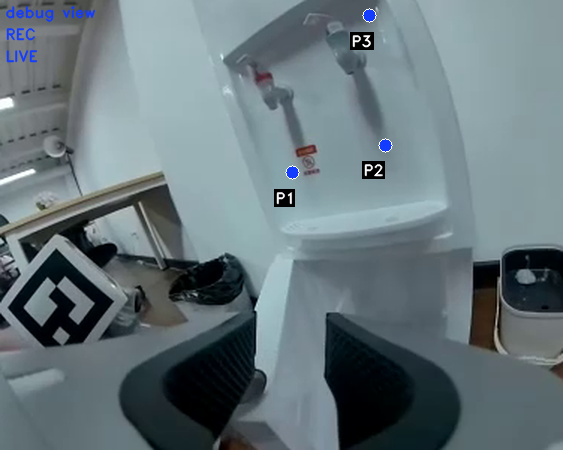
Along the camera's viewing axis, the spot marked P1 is 33 centimeters out.
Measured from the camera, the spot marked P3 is 18 centimeters away.
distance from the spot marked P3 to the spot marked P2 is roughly 16 centimeters
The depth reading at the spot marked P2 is 25 centimeters.
